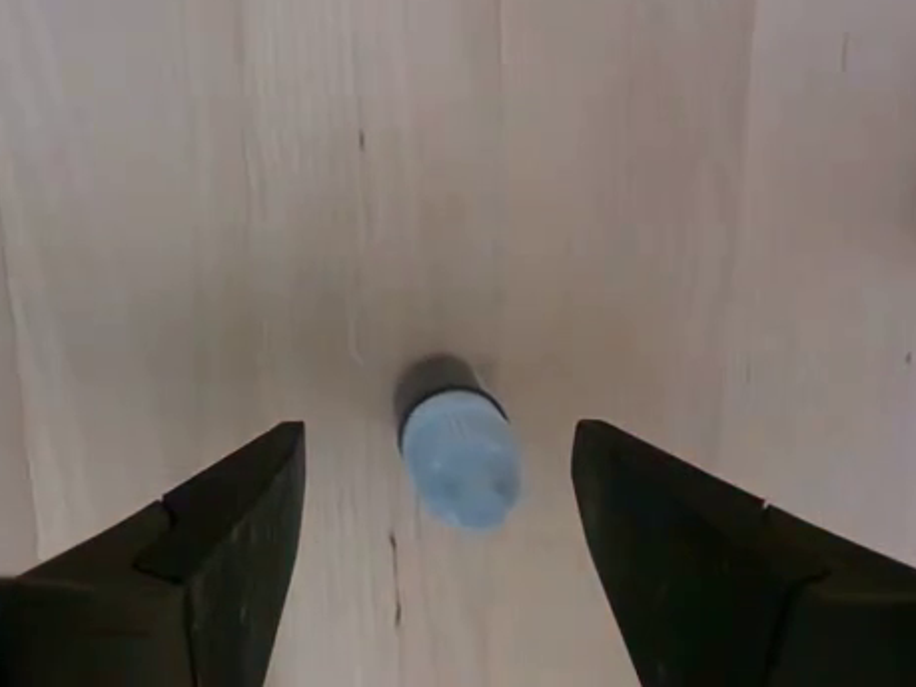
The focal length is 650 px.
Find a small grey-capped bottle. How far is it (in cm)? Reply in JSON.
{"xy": [458, 446], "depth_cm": 9.5}
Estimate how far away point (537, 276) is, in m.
0.130
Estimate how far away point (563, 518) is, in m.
0.139
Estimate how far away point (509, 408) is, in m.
0.135
